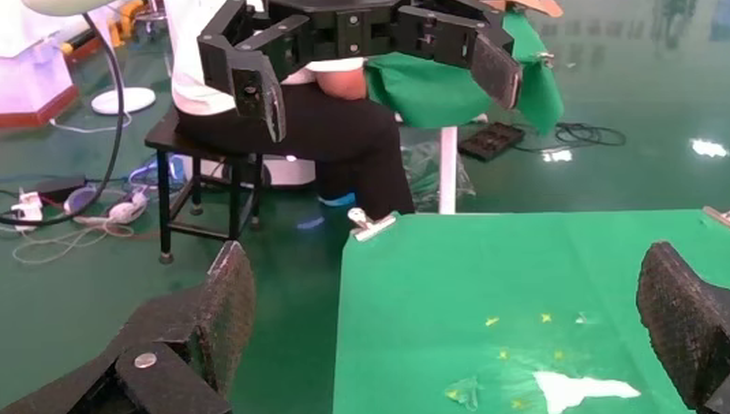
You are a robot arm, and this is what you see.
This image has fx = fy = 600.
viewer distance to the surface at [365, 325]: 28 inches
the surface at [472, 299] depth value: 29 inches
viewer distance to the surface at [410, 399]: 24 inches
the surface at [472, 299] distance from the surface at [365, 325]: 5 inches
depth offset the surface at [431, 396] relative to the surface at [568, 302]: -4 inches
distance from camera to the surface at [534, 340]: 26 inches
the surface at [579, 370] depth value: 25 inches
